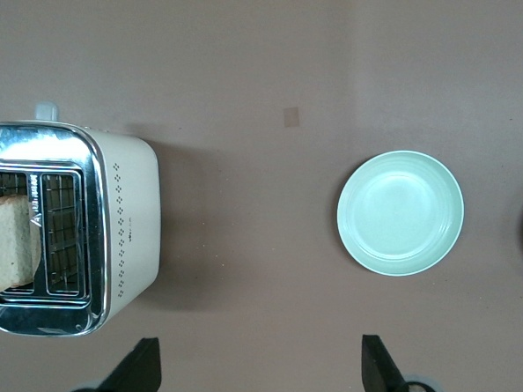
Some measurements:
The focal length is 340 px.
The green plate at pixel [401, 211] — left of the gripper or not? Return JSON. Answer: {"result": false}
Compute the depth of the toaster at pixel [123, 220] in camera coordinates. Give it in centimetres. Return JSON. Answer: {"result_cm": 41.8}
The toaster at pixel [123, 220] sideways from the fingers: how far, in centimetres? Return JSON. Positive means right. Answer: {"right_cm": -18.8}
